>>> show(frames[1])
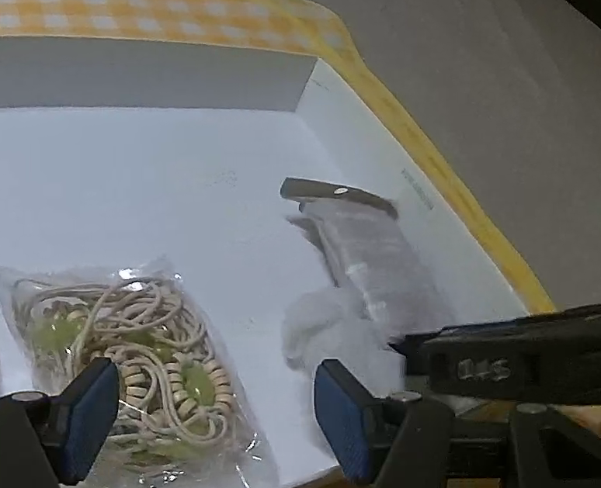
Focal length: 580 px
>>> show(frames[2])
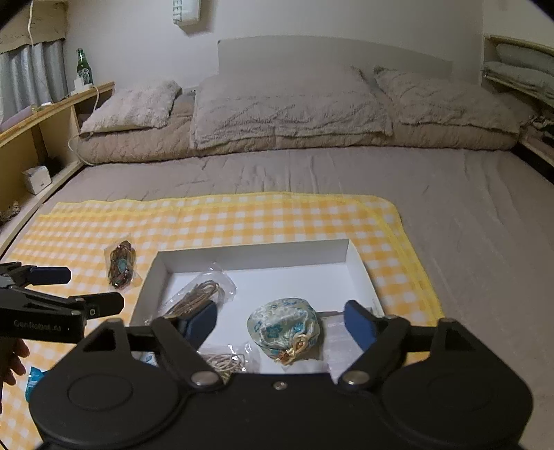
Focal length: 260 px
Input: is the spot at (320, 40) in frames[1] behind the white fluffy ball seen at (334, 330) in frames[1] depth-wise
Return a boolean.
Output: True
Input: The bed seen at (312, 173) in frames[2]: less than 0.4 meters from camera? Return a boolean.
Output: False
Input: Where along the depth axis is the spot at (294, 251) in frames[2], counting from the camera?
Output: I'd say 0.406 meters.
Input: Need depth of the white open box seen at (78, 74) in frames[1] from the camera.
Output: Maybe 0.323 meters.
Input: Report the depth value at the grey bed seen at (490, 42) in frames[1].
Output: 0.753 meters.
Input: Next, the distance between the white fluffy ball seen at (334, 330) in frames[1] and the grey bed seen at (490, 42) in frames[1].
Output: ~0.652 meters
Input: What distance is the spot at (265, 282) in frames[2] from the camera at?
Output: Roughly 0.395 meters.
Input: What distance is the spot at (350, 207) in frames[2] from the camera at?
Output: Around 0.538 meters.
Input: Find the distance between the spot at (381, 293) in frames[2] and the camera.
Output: Somewhere near 0.372 meters.
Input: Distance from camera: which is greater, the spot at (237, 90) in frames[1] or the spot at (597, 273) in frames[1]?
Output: The spot at (597, 273) in frames[1], I'd say.
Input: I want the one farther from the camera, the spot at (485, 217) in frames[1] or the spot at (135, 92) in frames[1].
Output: It would be the spot at (485, 217) in frames[1].
